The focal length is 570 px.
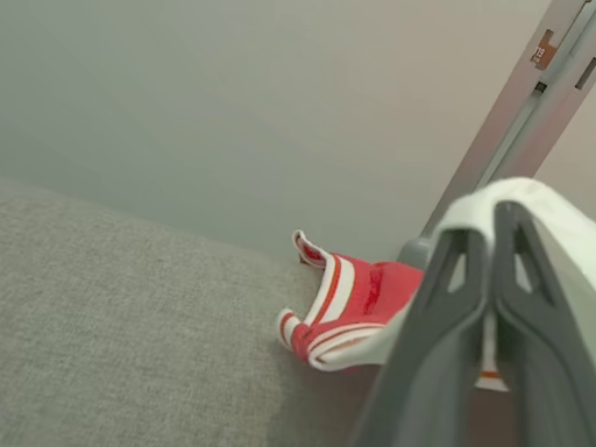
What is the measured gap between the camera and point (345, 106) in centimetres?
55.5

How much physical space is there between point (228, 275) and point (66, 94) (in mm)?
360

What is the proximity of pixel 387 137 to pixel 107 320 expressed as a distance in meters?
0.378

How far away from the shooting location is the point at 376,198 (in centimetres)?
60.7

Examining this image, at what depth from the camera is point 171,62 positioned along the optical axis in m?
0.551

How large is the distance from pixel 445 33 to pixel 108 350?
40.3 cm

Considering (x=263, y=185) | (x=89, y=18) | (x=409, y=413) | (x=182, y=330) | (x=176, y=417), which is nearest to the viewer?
(x=409, y=413)

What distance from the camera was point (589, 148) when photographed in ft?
1.779

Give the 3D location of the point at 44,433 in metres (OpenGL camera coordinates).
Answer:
(-0.073, -0.063, -0.200)

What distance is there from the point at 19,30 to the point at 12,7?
0.020 metres

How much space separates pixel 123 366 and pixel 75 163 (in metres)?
0.426

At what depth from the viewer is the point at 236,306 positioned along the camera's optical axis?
0.278 metres

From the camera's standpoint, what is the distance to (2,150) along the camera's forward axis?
2.015 feet

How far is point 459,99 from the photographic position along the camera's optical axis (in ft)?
1.765

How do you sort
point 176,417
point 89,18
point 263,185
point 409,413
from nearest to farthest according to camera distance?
point 409,413
point 176,417
point 89,18
point 263,185

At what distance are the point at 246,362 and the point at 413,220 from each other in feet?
1.314

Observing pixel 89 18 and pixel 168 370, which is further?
pixel 89 18

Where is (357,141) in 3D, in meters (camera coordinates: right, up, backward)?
(0.059, 0.082, -0.573)

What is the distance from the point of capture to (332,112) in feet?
1.836

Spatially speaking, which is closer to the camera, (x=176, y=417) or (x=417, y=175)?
(x=176, y=417)

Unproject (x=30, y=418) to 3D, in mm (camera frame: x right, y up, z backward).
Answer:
(-78, -59, -204)

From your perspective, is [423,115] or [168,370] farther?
[423,115]

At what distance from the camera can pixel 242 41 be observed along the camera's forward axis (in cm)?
53.3
